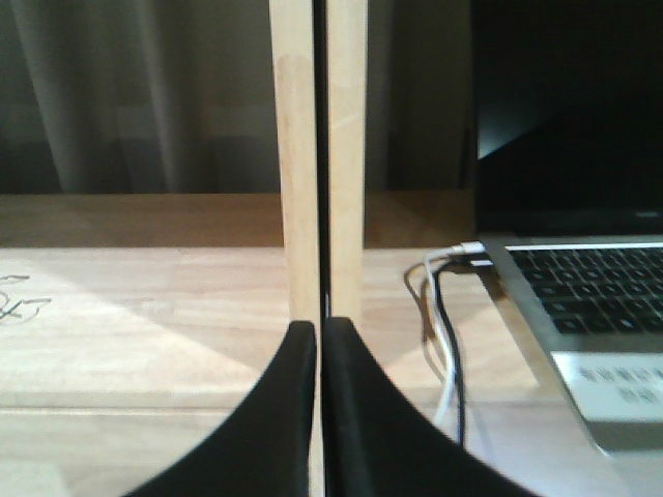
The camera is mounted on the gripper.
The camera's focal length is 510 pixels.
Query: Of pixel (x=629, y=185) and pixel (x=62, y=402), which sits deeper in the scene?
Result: pixel (x=629, y=185)
